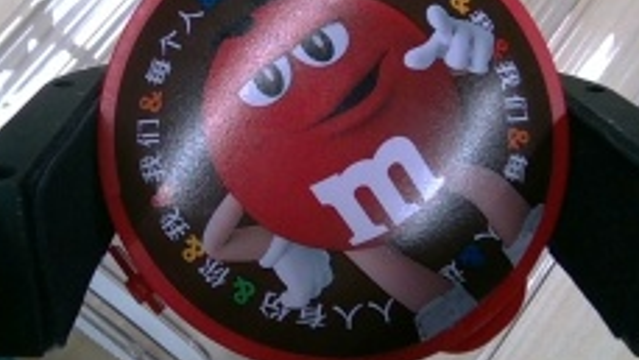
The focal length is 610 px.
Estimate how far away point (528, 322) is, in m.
0.201
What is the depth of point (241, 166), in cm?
8.2
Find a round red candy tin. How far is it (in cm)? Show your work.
Pixel: (333, 107)
Opposite edges: (101, 140), (565, 140)
Apparent size = 565 - 101 = 464 px
True size ≈ 6.5 cm
Depth = focal length * true size / apparent size = 610 * 6.5 / 464 = 8.5 cm
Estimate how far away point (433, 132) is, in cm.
8.3
